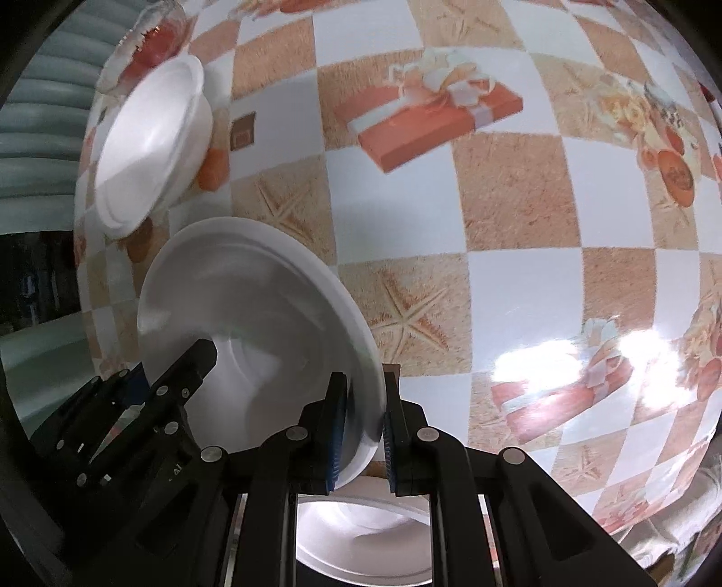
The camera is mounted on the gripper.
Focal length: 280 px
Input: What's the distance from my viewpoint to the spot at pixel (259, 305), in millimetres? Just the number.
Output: 135
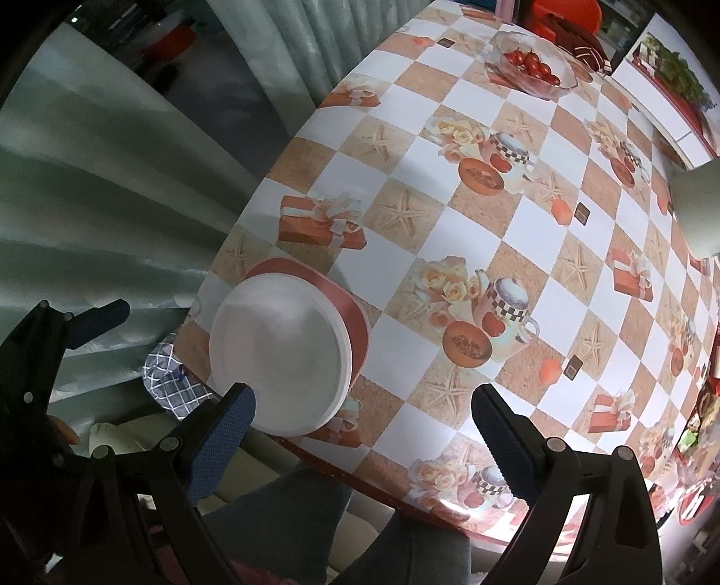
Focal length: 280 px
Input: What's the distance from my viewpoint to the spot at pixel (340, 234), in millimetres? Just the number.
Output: 302
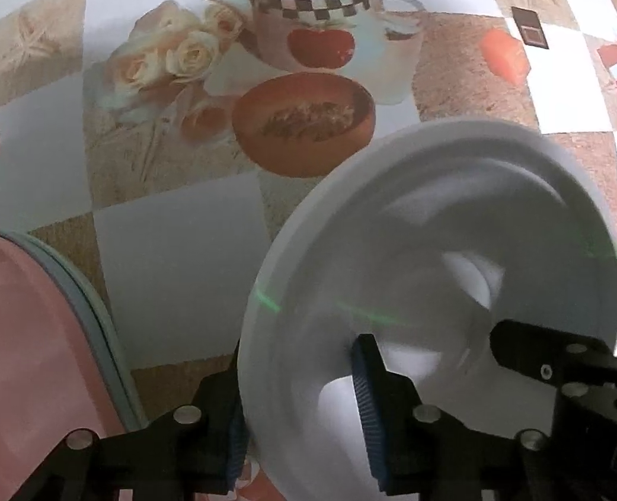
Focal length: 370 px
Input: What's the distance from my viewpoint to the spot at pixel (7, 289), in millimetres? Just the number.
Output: 111
